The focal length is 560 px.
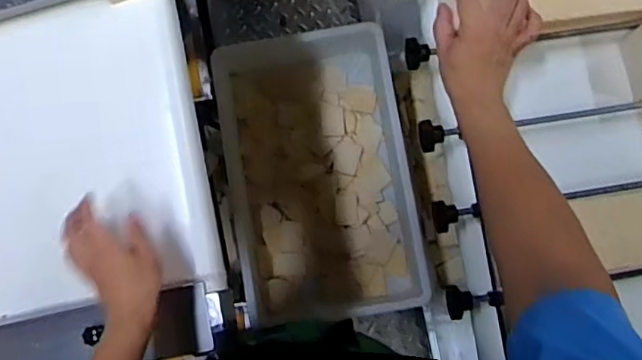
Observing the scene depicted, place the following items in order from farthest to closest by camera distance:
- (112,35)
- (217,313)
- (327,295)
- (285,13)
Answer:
(285,13) > (327,295) > (112,35) > (217,313)

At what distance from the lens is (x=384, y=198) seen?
1393 mm

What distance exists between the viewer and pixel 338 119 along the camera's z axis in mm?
1406

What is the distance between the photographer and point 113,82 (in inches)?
29.69

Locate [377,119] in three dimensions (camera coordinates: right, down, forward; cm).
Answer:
(14.2, -15.1, 141.4)

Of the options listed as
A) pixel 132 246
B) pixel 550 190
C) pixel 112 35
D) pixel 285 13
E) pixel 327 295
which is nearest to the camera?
pixel 550 190

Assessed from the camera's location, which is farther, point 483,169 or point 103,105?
point 103,105

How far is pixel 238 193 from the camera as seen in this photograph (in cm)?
129.5

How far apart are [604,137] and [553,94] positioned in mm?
92

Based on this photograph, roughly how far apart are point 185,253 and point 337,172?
741mm

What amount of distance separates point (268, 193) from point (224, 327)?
73.5 cm

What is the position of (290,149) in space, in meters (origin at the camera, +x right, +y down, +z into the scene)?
(-0.076, -0.076, 1.399)

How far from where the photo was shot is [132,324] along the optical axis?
22.66 inches

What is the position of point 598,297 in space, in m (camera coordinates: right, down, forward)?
(0.218, 0.092, 0.442)

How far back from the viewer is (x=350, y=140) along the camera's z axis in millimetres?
1403

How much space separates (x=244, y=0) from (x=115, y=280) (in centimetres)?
120.0

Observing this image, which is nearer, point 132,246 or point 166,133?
point 132,246

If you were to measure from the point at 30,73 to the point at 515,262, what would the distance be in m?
0.66

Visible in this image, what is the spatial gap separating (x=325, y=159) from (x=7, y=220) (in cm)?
77.9

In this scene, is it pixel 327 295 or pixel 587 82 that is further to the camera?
pixel 327 295

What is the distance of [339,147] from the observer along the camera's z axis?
4.586 feet

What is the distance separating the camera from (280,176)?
139.2 centimetres

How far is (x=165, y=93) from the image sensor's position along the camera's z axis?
732 mm
